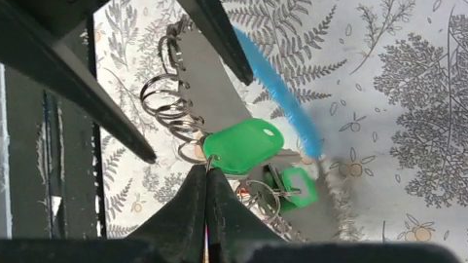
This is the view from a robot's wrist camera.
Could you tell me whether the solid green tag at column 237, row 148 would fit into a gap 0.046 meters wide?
yep

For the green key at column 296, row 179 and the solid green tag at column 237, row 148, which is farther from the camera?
the green key

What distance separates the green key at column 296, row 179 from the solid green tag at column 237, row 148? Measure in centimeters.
4.3 centimeters

